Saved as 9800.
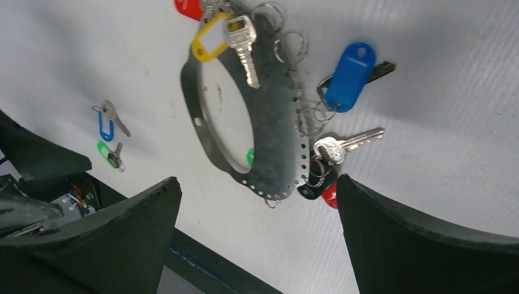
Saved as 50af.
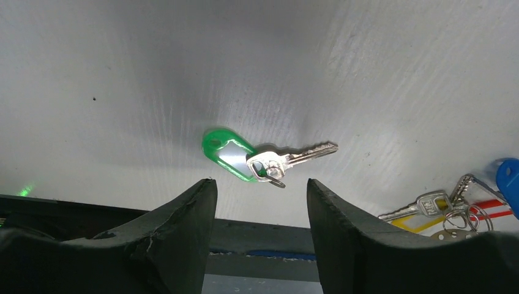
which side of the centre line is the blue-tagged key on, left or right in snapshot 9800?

right

